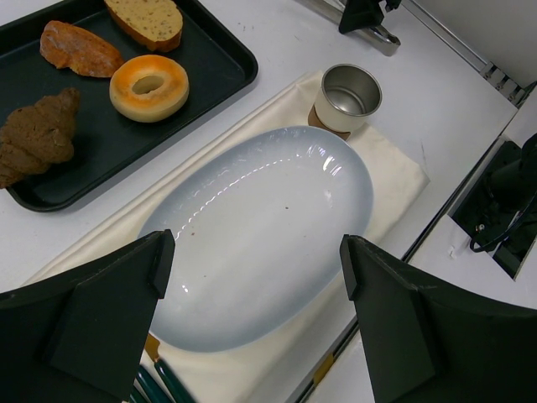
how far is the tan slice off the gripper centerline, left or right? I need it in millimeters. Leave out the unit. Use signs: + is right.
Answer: -165
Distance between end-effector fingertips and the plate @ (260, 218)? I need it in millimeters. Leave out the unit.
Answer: 249
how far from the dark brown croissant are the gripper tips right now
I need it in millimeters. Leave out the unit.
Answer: 300
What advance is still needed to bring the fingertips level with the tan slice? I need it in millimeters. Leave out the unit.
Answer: 387
